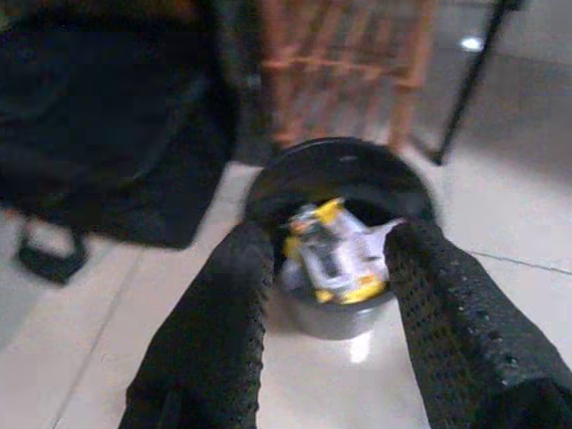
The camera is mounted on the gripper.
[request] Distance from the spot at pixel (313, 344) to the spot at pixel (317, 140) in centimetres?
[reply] 33.3 cm
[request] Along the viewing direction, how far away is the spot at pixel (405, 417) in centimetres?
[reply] 61.1 cm
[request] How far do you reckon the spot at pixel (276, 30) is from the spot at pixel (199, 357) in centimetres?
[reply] 59.5 cm
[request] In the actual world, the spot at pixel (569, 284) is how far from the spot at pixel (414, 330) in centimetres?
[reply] 77.4 cm
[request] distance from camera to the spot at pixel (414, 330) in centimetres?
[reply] 8.3 cm
